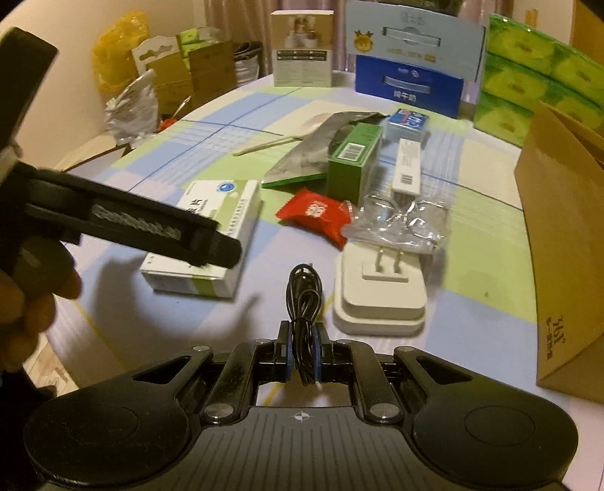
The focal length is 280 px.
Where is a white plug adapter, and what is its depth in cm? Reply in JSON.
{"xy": [379, 295], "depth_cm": 16.8}
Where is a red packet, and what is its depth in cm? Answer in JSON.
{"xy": [315, 212], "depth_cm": 23.4}
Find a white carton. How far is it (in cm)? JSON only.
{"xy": [302, 49], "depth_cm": 47.4}
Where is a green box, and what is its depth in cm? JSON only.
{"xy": [353, 162], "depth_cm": 22.3}
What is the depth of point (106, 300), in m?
0.199
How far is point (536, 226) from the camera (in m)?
0.220
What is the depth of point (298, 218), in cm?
24.1
